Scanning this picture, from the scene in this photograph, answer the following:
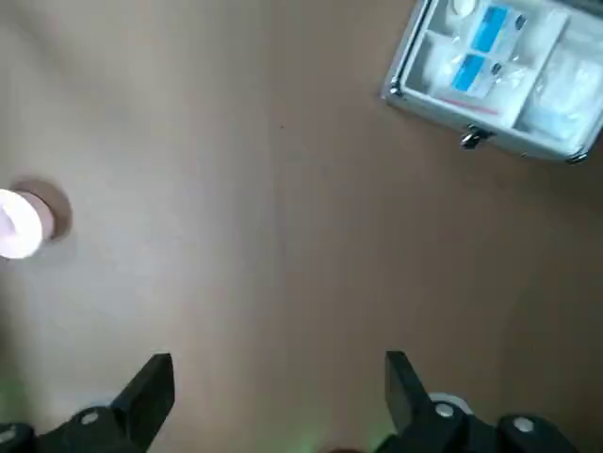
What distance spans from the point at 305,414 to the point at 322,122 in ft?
1.786

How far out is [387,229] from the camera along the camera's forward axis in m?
0.599

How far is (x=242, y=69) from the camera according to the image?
1.826ft

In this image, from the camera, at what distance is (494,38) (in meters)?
0.420

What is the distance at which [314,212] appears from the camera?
1.976 ft

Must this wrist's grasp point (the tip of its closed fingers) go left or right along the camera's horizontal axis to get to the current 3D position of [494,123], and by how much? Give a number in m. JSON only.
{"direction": "right", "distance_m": 0.244}

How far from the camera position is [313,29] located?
0.533 metres

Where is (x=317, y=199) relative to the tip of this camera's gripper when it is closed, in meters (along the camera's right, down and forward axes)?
(0.032, -0.101, 0.441)

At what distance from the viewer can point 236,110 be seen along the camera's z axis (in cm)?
57.3

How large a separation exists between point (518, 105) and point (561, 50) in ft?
0.248

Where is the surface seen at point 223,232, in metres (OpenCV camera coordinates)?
(-0.135, 0.008, 0.626)

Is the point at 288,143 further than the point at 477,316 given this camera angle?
No

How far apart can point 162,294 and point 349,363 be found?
1.196 feet

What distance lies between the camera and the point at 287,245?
0.621m

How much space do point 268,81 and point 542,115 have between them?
1.238 feet

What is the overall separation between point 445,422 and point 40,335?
855mm

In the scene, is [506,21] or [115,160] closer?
[506,21]

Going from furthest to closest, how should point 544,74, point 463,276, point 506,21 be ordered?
point 463,276
point 544,74
point 506,21

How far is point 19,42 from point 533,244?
882mm

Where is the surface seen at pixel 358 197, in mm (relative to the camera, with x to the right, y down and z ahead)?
(90, -49, 590)

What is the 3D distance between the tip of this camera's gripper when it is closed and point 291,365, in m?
0.561

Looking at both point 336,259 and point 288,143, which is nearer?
point 288,143

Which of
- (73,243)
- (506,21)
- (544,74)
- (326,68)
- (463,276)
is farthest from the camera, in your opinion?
(73,243)

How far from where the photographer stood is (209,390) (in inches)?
27.98

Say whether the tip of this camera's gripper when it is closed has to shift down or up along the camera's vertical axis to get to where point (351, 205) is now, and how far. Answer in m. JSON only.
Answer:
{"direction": "up", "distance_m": 0.092}

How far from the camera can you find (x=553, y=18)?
417 mm

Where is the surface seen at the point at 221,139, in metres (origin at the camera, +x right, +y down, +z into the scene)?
(-0.130, -0.143, 0.586)
